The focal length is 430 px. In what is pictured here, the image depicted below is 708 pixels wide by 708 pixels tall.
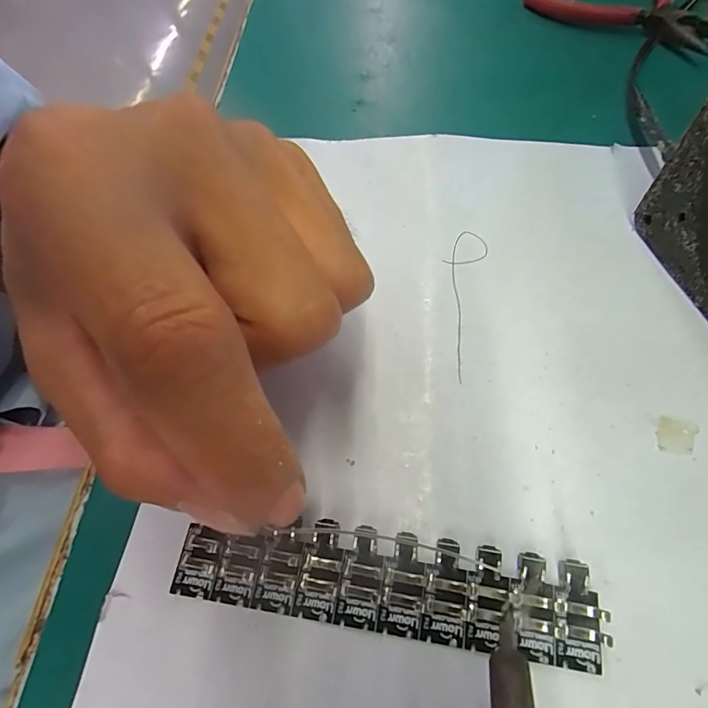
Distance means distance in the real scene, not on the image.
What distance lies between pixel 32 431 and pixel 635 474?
0.327 meters

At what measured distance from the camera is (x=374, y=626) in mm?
112

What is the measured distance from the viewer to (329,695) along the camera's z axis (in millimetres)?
108

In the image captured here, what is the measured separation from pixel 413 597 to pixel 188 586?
0.060 metres

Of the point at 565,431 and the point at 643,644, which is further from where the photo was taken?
the point at 565,431

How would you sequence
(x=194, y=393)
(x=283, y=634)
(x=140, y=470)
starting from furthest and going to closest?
(x=283, y=634) > (x=140, y=470) > (x=194, y=393)

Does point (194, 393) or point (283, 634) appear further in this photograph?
point (283, 634)

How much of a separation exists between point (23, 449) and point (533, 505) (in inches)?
11.59

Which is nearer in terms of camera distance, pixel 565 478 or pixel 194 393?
pixel 194 393

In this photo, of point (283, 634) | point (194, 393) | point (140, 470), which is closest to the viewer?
point (194, 393)

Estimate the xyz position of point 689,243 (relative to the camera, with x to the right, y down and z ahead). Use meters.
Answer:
(0.125, -0.041, 0.150)

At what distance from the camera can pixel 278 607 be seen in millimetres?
116

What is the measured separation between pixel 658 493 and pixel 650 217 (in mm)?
106

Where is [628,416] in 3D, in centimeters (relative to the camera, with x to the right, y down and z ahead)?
(8.8, 2.0, 13.3)

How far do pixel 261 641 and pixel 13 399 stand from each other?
0.248 metres

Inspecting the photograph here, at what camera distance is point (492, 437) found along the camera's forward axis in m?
0.135

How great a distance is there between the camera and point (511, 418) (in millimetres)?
136

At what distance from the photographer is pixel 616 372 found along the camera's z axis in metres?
0.139

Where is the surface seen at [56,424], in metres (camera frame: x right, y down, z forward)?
(-0.194, 0.046, 0.296)

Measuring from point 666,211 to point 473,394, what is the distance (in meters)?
0.106

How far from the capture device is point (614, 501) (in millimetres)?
122

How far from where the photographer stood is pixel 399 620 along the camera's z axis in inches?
4.41

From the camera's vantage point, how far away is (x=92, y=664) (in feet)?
0.376
